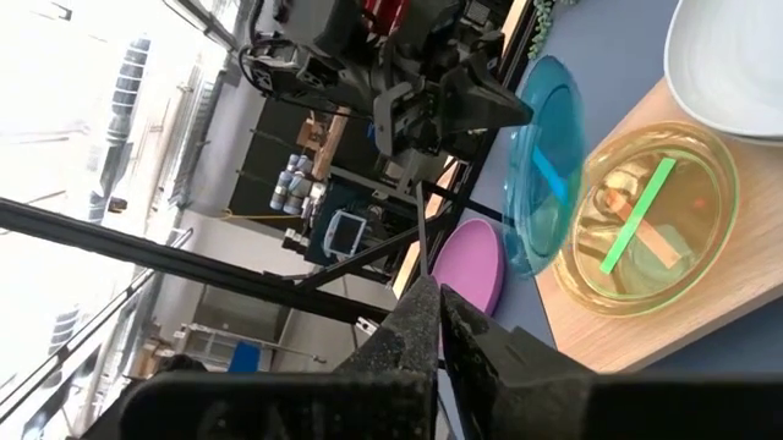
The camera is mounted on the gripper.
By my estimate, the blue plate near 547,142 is 299 millimeters from the camera.
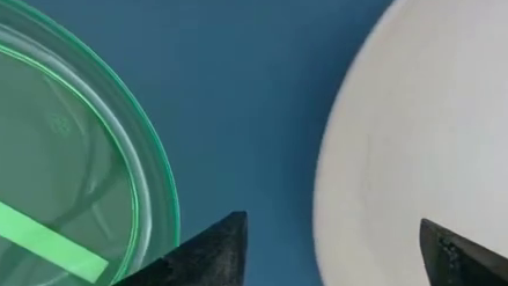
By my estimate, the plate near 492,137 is 153 millimeters from the camera.
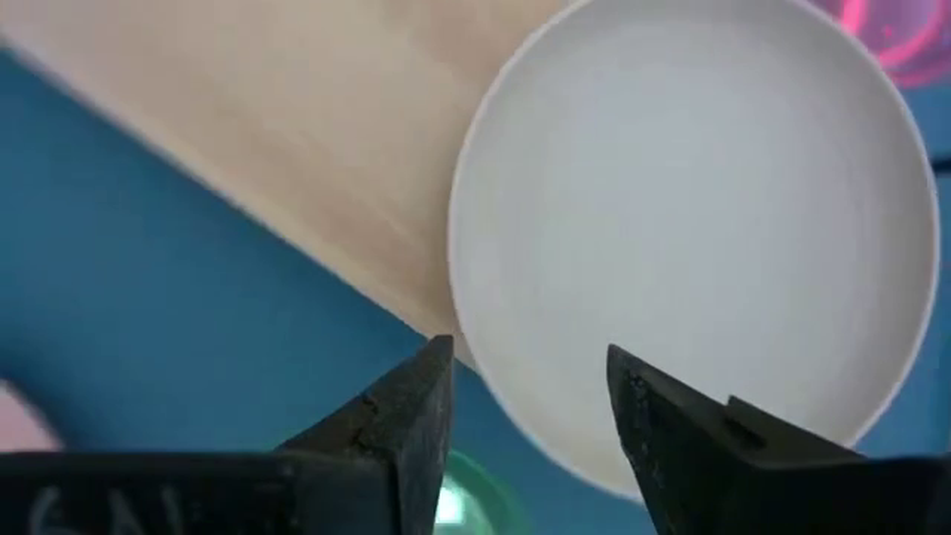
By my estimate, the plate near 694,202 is 216 millimeters from the camera.
